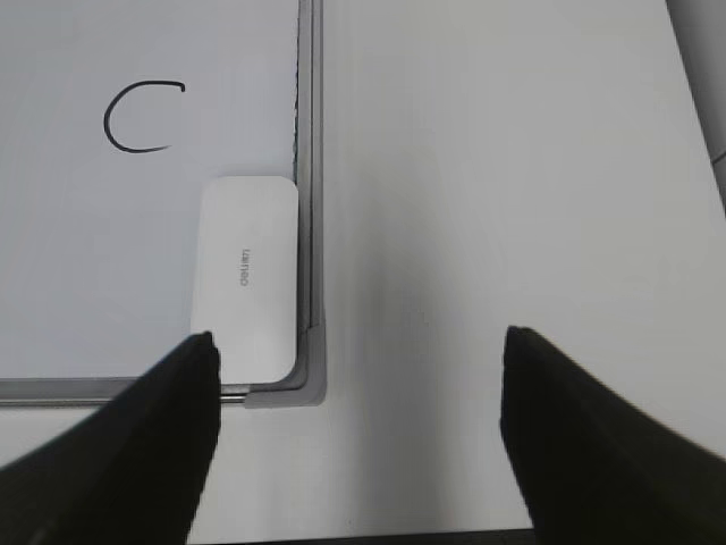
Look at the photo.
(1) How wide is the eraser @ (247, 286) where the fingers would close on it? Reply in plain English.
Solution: The real width of the eraser @ (247, 286) is roughly 6.3 centimeters.
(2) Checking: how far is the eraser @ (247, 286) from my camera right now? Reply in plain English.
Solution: The camera is separated from the eraser @ (247, 286) by 34.0 centimeters.
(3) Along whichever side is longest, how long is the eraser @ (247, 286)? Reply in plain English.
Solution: The actual length of the eraser @ (247, 286) is close to 13.5 centimeters.
